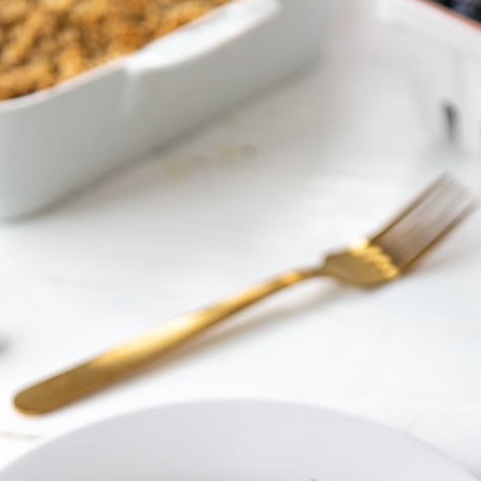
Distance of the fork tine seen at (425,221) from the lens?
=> 0.731 metres.
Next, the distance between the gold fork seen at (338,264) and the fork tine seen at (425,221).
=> 0.046 metres.
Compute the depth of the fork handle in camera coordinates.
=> 0.676 metres.
